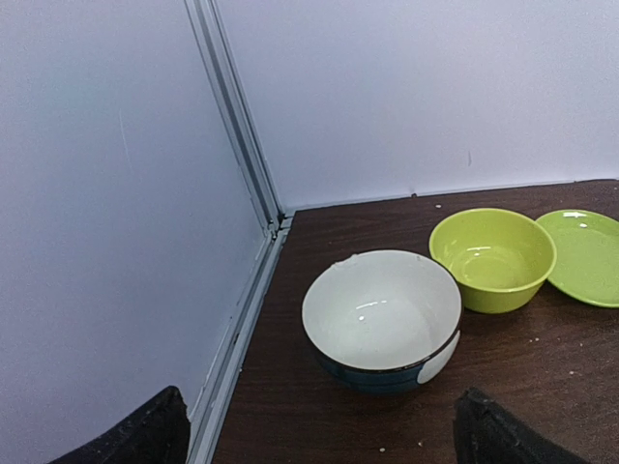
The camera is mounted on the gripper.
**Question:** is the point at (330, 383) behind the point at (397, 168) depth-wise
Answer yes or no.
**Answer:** No.

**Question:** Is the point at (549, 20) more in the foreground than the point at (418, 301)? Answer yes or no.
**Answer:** No.

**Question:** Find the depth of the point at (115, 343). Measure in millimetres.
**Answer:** 202

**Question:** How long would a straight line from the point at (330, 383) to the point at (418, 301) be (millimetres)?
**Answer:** 95

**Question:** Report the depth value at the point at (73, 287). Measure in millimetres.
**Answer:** 176

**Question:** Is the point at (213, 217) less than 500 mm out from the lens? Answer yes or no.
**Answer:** Yes.

